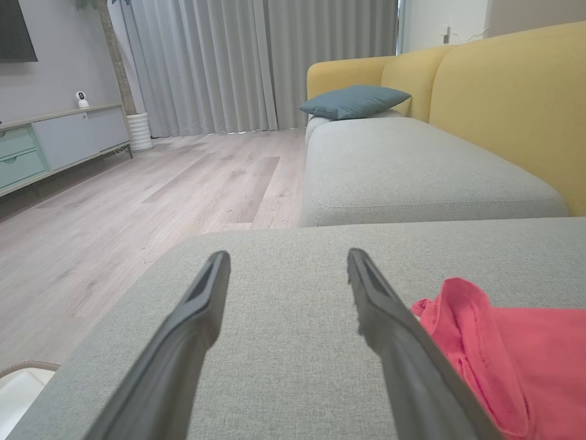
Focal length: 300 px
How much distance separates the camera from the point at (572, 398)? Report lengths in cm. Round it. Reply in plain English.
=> The point at (572, 398) is at a depth of 16 cm.
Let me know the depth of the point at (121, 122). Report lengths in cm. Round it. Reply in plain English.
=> The depth of the point at (121, 122) is 269 cm.
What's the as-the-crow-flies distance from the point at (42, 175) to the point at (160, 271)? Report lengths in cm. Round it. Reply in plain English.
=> Measured in 3D, the distance from the point at (42, 175) to the point at (160, 271) is 206 cm.
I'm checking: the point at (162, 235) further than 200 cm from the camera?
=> No
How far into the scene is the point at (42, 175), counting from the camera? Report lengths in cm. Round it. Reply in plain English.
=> The camera sees the point at (42, 175) at a depth of 186 cm.
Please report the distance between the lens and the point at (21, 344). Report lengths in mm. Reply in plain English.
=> Looking through the camera, the point at (21, 344) is about 780 mm away.
